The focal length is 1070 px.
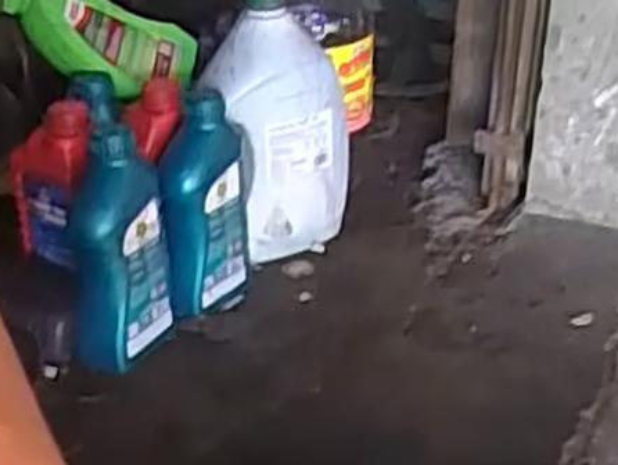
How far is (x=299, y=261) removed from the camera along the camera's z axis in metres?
1.268

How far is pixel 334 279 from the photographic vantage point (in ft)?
4.103

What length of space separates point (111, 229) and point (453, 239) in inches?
17.87

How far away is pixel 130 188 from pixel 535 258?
1.594 ft

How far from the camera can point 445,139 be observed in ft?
4.887

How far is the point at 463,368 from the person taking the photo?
41.04 inches

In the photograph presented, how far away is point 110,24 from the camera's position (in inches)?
47.22

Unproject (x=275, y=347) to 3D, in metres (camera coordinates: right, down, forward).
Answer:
(-0.035, 0.118, 1.097)

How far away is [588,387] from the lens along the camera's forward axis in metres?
1.005

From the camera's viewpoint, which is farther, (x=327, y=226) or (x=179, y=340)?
(x=327, y=226)

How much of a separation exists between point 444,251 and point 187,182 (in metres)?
0.331

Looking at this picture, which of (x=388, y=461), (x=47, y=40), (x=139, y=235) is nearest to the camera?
(x=388, y=461)

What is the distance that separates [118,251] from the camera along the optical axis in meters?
1.036

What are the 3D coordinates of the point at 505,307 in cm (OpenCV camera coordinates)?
(20.9, 8.0, 114.4)

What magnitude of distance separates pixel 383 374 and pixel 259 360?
12.9cm

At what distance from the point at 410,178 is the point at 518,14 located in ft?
0.959

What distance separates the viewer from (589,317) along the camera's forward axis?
1112mm

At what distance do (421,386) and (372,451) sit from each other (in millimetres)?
103

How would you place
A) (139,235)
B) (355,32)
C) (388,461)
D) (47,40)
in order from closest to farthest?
(388,461) → (139,235) → (47,40) → (355,32)

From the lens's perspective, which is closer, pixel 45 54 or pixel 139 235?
pixel 139 235

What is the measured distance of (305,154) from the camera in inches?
47.91

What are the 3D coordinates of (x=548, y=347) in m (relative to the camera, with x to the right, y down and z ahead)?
(0.237, 0.114, 1.066)

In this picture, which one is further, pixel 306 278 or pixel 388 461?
pixel 306 278
